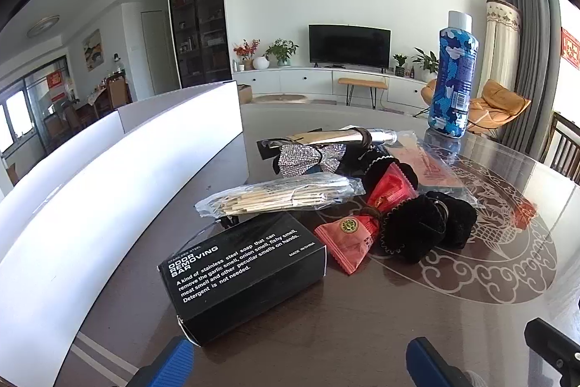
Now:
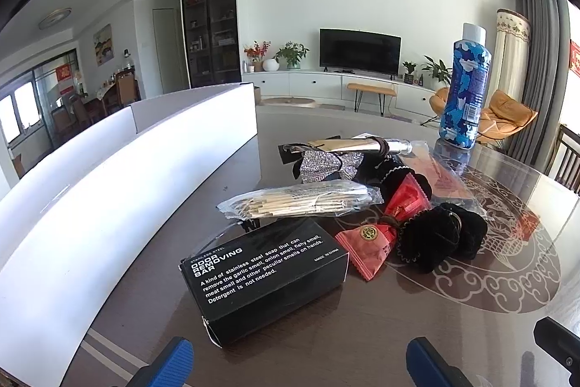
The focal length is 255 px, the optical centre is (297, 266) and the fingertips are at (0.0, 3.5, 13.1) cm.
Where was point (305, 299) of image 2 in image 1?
[284, 295]
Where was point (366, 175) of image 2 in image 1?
[351, 167]
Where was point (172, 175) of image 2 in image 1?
[155, 176]
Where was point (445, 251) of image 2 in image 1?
[431, 241]
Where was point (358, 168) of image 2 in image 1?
[341, 160]
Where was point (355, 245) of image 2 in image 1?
[335, 239]
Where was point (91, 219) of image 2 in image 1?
[75, 224]
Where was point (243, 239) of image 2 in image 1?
[219, 237]
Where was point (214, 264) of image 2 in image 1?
[190, 263]
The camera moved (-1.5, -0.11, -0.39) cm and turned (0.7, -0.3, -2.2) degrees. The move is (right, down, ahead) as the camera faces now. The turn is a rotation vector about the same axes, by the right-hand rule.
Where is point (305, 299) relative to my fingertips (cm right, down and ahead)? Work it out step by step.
In image 1: (284, 295)
Lens distortion: small
Without the rotation = (284, 295) rotated by (-0.7, 0.3, 2.2) degrees = (284, 298)
Disparity in x = 284 - 305 = -21 px
Pixels from centre = 284 - 297 = -13 px
Depth = (focal length * move right - pixels from centre * move ahead) / disparity = (255 * (-1.5) - (-13) * (-0.39)) / (-21) = (-382.5 - 5.07) / (-21) = -387.57 / (-21) = 18.5 cm
Right of the camera = (x - centre x) * depth / focal length = (305 - 297) * 18.5 / 255 = 0.6 cm
Down from the camera = (y - centre y) * depth / focal length = (299 - 266) * 18.5 / 255 = 2.4 cm
Offset = (right, down, depth) - fingertips = (0.6, 2.4, 18.5) - (0.0, 3.5, 13.1) = (0.6, -1.1, 5.4) cm
If I closed now, would that point be between the fingertips? no
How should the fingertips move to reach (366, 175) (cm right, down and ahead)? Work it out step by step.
In image 1: (351, 167)
Lens distortion: too large to triangulate
Depth ≈ 29.7 cm
Right of the camera ≈ 8.7 cm
Down from the camera ≈ -11.4 cm
Offset = (right, down, depth) - fingertips = (8.7, -11.4, 29.7) - (0.0, 3.5, 13.1) = (8.7, -14.9, 16.6) cm
If I closed now, would that point be between the fingertips? no
